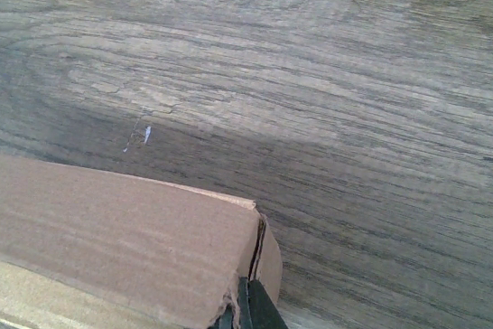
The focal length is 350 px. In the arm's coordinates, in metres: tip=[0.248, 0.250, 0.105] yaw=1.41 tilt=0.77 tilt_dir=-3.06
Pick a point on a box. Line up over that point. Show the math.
Box: pixel (102, 262)
Spot straight below the gripper: (234, 301)
Gap right in the image ≈ -0.026 m
Gap up in the image ≈ 0.009 m
Image right, in the arm's axes = (cos(yaw), sin(yaw)) = (cos(1.41), sin(1.41)) = (0.160, 0.987)
Image up, in the arm's axes = (-sin(yaw), cos(yaw)) = (-0.987, 0.160)
Move = gap right · image right + gap up · image up = -0.026 · (0.160, 0.987) + 0.009 · (-0.987, 0.160) = (-0.013, -0.024) m
New position = tip + move = (0.248, 0.250) + (-0.013, -0.024) = (0.235, 0.226) m
Distance to move = √((-0.013)² + (-0.024)²) = 0.027 m
Lined up before moving (within 0.02 m)? 0.027 ≥ 0.02, so no
